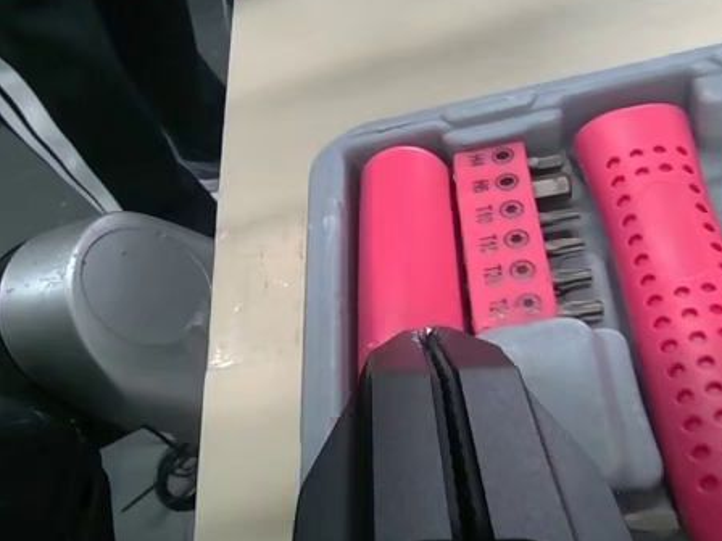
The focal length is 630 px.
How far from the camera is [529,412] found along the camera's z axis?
0.235 feet

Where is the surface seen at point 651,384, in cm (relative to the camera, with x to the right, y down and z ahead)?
(5.1, 2.0, 11.0)

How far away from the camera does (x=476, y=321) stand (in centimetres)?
12.2

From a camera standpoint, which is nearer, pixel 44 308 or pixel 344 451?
pixel 344 451

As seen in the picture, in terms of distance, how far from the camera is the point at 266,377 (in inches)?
5.91

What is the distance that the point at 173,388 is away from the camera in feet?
0.832

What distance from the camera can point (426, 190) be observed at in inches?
5.49

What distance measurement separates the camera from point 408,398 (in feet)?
0.236

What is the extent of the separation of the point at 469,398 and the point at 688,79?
10.4cm

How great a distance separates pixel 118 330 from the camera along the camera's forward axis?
0.791 feet

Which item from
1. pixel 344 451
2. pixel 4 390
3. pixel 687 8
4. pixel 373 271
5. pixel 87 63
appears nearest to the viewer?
pixel 344 451

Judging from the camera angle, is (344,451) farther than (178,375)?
No

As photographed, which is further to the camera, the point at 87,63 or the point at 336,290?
the point at 87,63

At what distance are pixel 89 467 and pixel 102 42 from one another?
625 millimetres

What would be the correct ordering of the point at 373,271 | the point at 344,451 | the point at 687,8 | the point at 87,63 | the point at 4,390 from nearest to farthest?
the point at 344,451, the point at 373,271, the point at 687,8, the point at 4,390, the point at 87,63

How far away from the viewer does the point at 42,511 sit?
0.657 ft

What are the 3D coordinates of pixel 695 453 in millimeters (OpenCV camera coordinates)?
(54, 29, 100)

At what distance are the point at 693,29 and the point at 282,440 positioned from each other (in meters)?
0.151

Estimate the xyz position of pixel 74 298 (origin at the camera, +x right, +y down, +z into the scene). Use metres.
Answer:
(-0.107, 0.011, 0.235)

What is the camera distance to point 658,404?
0.107 m

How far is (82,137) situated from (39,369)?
1.984 ft

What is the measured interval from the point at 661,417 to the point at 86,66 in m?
0.756

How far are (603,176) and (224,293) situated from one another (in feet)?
0.317
